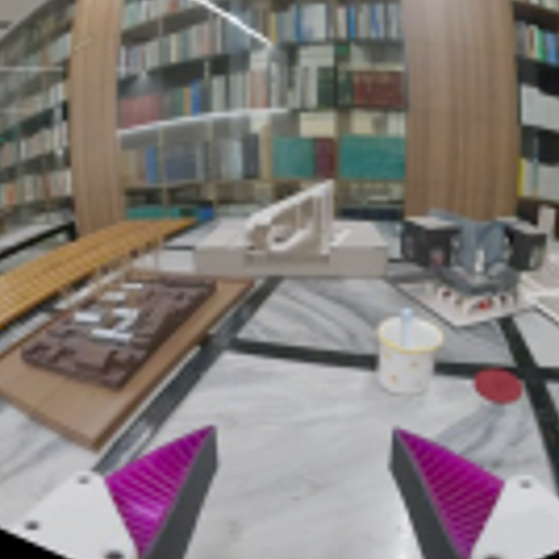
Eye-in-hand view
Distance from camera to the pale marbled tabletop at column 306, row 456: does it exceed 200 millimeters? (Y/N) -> Y
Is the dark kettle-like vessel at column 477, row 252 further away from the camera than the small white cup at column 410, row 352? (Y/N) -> Y
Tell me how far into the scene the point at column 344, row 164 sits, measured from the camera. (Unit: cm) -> Roughly 227.7 centimeters
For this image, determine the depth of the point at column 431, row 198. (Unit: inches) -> Roughly 85.2 inches
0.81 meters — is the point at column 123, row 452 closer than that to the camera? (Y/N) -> Y
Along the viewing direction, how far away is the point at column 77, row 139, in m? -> Roughly 2.785 meters
